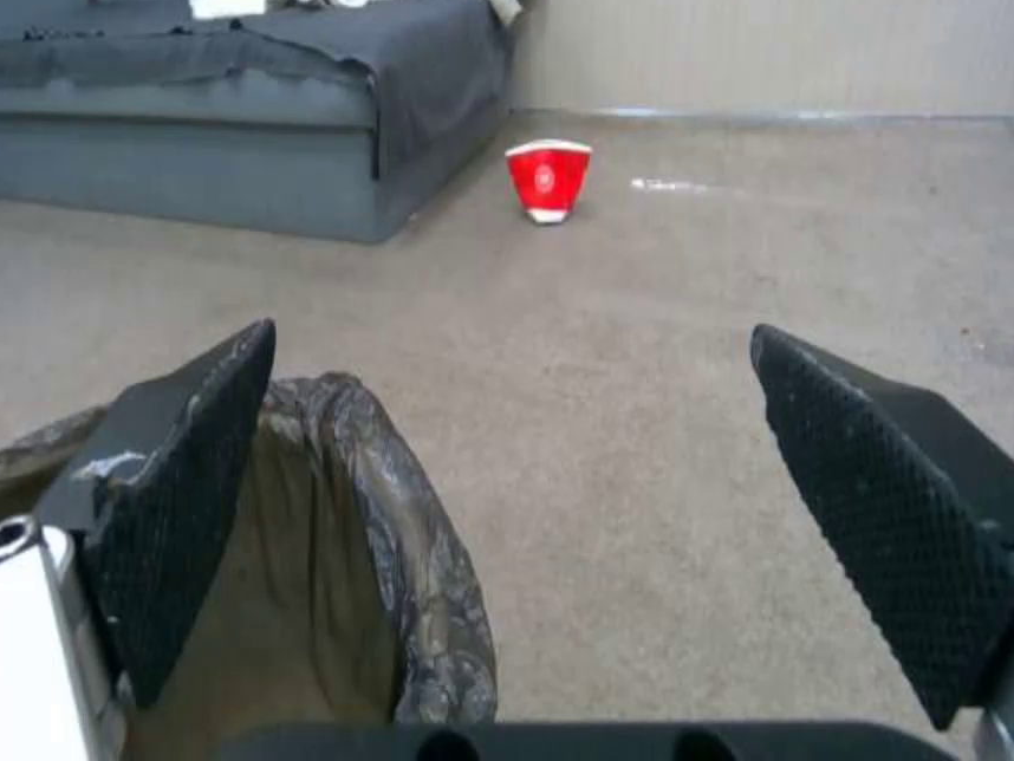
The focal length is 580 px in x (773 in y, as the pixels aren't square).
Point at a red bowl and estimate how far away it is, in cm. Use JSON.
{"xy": [548, 168], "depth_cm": 102.9}
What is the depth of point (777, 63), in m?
1.336
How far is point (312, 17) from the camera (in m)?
1.054
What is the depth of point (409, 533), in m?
0.215
